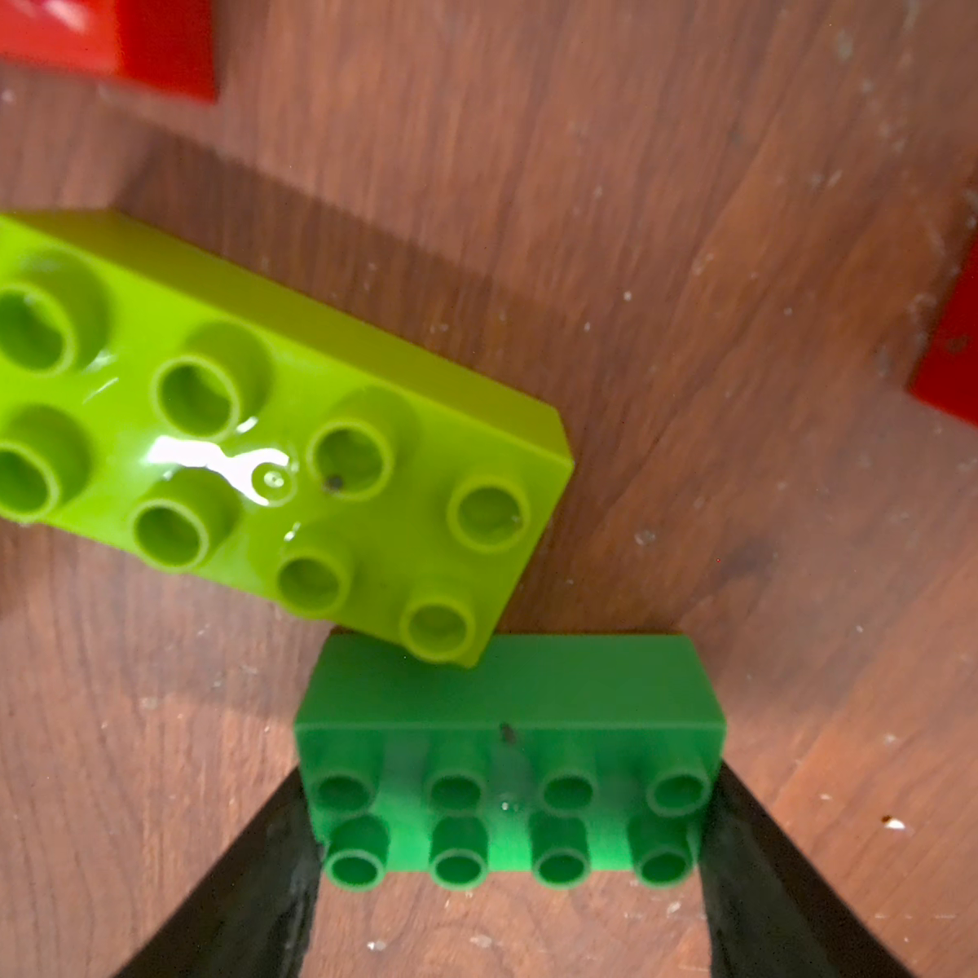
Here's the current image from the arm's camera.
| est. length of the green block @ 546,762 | 6.4 cm |
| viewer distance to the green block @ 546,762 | 8.2 cm |
